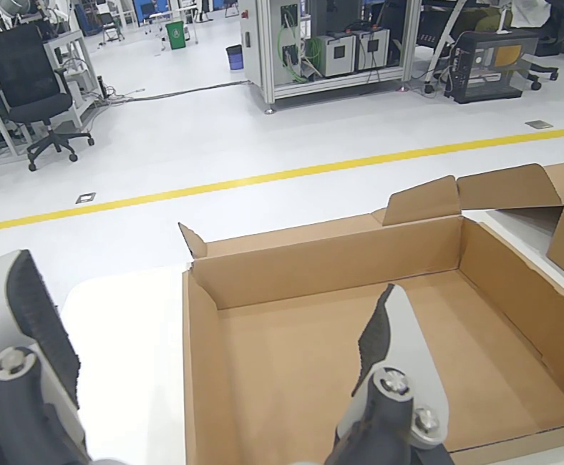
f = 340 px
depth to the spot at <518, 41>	2.8 m
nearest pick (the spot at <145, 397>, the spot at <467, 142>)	the spot at <145, 397>
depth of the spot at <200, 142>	2.8 m
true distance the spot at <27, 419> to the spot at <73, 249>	2.0 m
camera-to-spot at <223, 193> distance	2.1 m
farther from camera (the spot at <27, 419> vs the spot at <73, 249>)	the spot at <73, 249>
